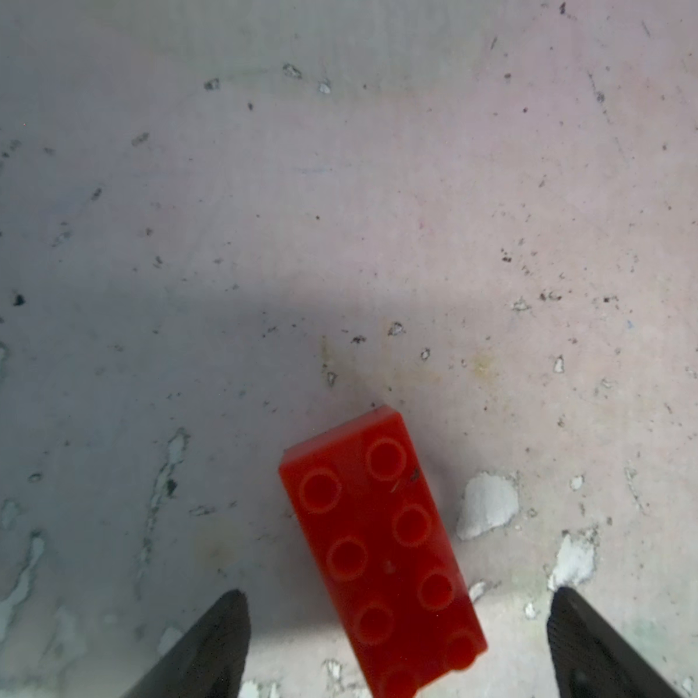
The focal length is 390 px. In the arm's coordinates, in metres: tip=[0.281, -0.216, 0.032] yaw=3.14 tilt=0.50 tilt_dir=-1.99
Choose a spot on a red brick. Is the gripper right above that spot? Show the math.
Red brick: at (384, 556)
Going straight down, the gripper lands at: (397, 595)
Gap right in the image ≈ -0.003 m
Gap up in the image ≈ 0.010 m
Image right, in the arm's axes = (cos(yaw), sin(yaw)) = (cos(3.14), sin(3.14)) = (-1.000, 0.002)
Image up, in the arm's axes = (-sin(yaw), cos(yaw)) = (-0.002, -1.000)
Move = gap right × image right + gap up × image up = -0.003 × (-1.000, 0.002) + 0.010 × (-0.002, -1.000) = (0.003, -0.010) m
New position = tip + move = (0.281, -0.216) + (0.003, -0.010) = (0.284, -0.226) m
Length of the move = √(0.003² + (-0.010)²) = 0.010 m
Lined up (within 0.02 m)? 0.010 < 0.02, so yes
